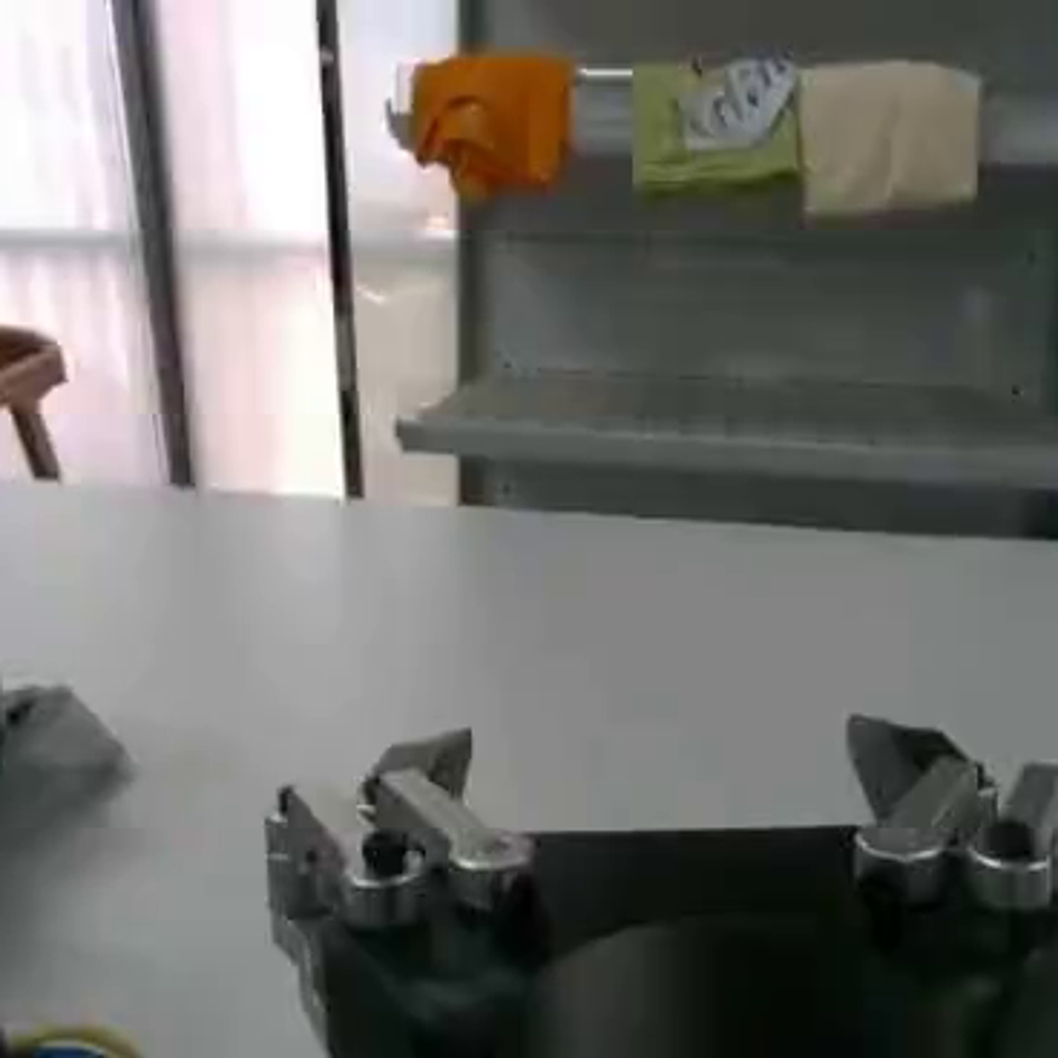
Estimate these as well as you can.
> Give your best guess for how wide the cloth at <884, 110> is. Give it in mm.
186 millimeters
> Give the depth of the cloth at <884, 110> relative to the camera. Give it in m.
1.033 meters
